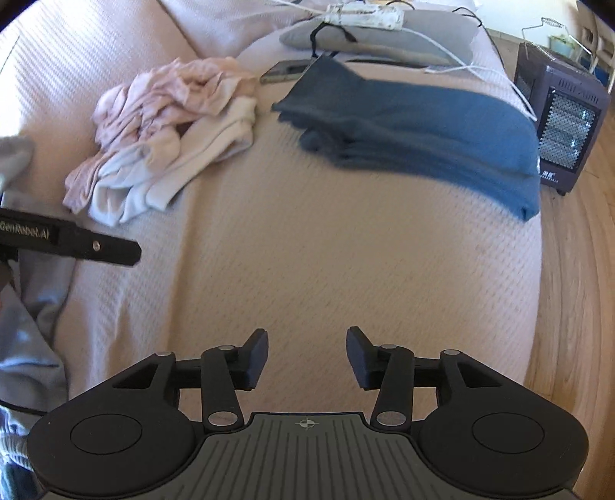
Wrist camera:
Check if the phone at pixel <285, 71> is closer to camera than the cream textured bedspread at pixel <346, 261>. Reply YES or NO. NO
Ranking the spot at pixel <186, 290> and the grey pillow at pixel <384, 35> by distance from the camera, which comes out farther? the grey pillow at pixel <384, 35>
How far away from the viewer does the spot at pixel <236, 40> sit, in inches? 20.7 inches
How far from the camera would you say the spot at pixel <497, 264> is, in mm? 200 millimetres
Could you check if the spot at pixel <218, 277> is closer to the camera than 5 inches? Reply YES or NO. NO
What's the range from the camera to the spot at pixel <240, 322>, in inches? 8.6 inches
